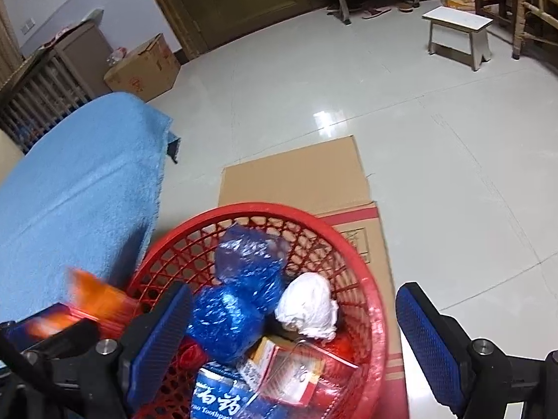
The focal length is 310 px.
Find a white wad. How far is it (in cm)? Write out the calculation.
Location: (306, 304)
Endpoints: (300, 335), (321, 275)
Size in pixels = sqrt((321 - 300)**2 + (335 - 275)**2) = 64 px
Real size ~ 5.6 cm
Depth = focal length * real size / size in pixels = 310 * 5.6 / 64 = 27.1 cm
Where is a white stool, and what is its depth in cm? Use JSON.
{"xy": [459, 29], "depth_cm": 107.1}
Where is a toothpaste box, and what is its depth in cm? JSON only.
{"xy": [222, 395], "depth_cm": 23.6}
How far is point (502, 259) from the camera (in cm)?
65.7
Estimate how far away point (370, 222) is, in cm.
37.7
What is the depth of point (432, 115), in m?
1.06
